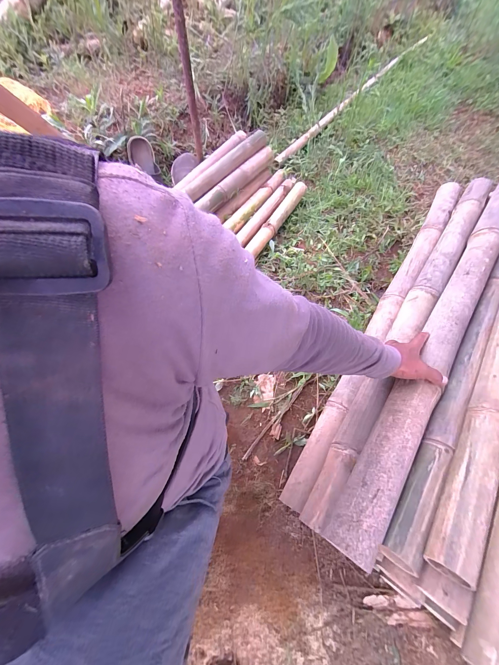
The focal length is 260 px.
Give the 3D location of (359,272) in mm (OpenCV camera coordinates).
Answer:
(360, -198, 859)

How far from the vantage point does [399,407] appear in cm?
46.5

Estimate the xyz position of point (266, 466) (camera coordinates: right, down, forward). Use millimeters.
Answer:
(39, 312, 609)

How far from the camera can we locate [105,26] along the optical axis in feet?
3.600

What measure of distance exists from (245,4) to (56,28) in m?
0.799

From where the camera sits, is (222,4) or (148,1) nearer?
(148,1)

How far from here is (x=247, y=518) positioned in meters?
0.567

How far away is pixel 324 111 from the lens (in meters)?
1.486

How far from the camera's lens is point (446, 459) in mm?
436

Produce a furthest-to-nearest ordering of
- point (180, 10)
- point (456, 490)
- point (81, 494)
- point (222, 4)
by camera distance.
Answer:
point (222, 4) > point (180, 10) > point (456, 490) > point (81, 494)

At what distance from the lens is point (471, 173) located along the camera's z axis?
126.9 centimetres

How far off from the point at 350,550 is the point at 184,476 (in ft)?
0.840

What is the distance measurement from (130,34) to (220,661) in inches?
79.85

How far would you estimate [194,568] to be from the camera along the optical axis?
0.981 feet

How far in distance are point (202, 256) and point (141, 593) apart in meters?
0.325

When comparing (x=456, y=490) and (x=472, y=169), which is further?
(x=472, y=169)

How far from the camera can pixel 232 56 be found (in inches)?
46.16

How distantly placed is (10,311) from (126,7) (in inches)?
67.66

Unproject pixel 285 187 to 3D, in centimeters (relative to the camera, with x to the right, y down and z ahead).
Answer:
(13.8, -55.6, 100.3)

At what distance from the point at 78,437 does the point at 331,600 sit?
65.4cm

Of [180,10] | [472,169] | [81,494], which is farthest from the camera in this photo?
[472,169]

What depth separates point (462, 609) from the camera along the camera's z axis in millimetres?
340

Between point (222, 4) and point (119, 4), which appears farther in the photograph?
point (222, 4)
